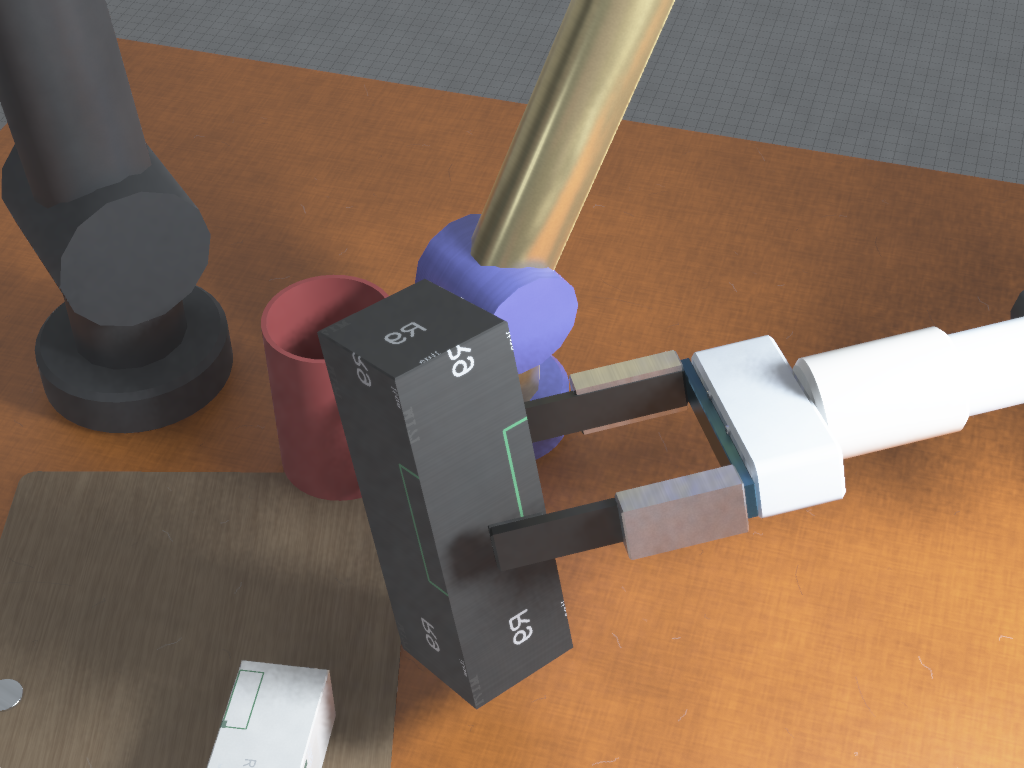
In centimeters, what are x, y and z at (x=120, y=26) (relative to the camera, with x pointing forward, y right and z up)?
(269.1, -62.8, 57.4)

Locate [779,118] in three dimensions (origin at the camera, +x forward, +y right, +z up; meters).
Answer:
(2.477, 0.395, 0.392)

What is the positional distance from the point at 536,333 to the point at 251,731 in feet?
0.931

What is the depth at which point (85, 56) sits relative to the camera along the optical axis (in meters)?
0.905

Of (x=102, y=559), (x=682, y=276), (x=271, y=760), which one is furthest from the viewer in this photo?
(x=682, y=276)

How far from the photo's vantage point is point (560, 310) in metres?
0.977

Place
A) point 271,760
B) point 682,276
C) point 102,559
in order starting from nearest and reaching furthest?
point 271,760, point 102,559, point 682,276

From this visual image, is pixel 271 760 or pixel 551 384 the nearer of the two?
pixel 271 760

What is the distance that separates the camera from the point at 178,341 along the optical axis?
106.8cm

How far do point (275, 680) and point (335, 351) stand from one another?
0.193 metres

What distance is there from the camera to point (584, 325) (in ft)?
3.713

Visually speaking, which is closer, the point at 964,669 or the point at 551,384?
the point at 964,669

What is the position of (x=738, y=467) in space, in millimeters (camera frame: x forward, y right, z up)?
(792, 107, -39)

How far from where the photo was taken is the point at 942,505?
3.307 feet

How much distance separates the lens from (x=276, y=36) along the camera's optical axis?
2.662 m

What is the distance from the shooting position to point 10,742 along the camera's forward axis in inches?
35.07

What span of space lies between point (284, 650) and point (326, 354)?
0.715 feet

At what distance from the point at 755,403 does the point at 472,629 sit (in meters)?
0.177

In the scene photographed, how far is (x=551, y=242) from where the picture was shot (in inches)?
37.58

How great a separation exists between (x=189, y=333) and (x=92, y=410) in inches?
3.14

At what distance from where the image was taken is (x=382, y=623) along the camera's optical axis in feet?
3.103

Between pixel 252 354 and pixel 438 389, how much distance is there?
1.266 feet
